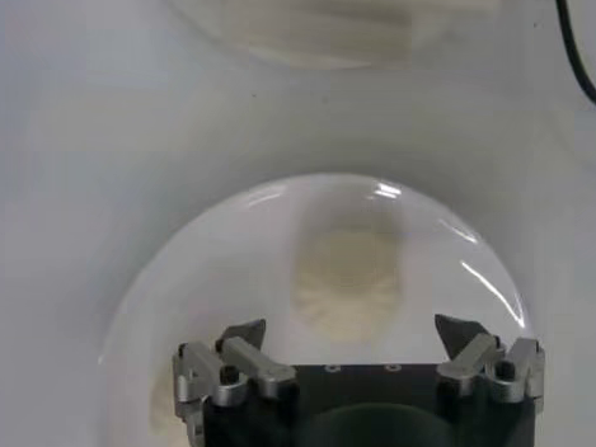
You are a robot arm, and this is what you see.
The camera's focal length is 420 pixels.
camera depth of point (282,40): 30.7 centimetres.
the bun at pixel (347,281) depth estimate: 30.5 centimetres.
